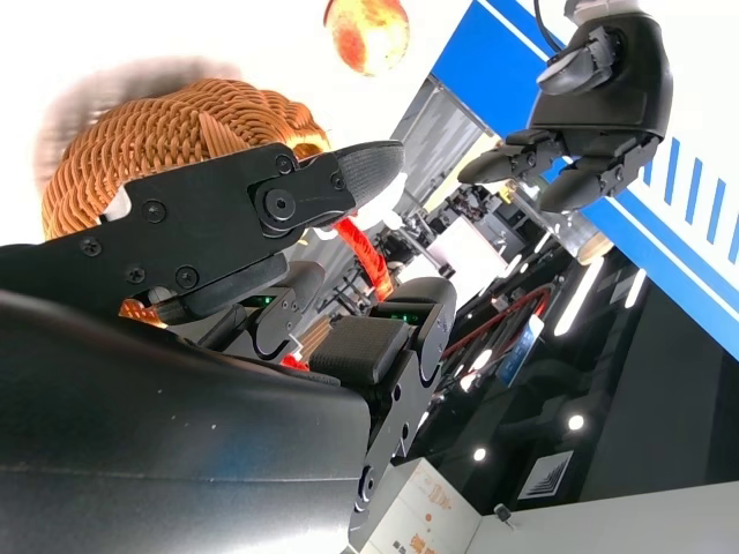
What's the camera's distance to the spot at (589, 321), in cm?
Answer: 421.2 centimeters from the camera.
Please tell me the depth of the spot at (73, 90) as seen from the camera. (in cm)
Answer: Approximately 24.0 centimeters.
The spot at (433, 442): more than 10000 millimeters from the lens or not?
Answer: No.
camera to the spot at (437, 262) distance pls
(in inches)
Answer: Looks like 75.3 inches.
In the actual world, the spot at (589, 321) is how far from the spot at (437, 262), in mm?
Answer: About 2921 millimeters.
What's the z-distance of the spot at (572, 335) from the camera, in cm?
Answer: Approximately 423.8 centimeters.
